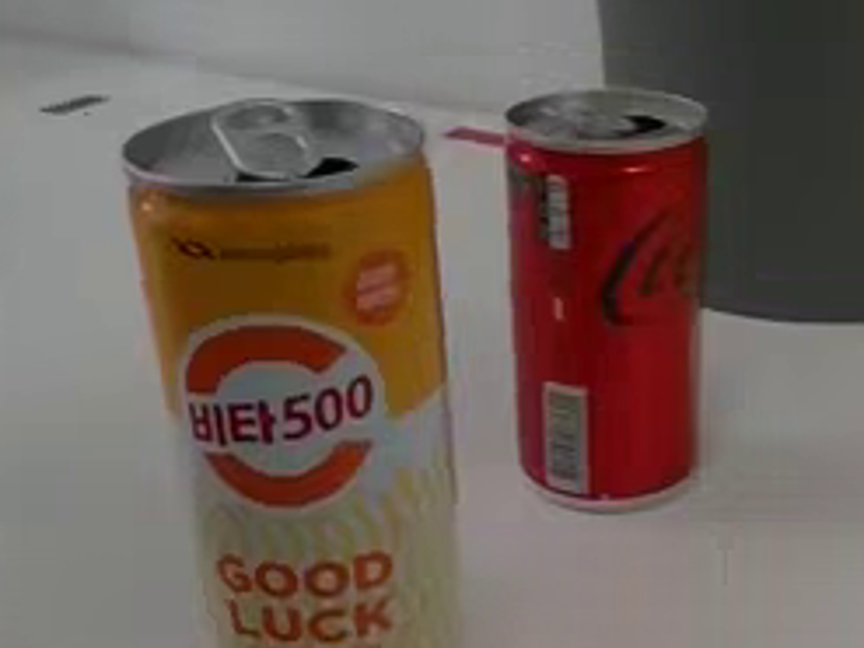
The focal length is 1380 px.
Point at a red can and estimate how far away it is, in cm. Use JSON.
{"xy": [606, 295], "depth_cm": 34.8}
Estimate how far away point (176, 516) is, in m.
0.389
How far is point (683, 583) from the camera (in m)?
0.357
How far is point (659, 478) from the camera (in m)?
0.383
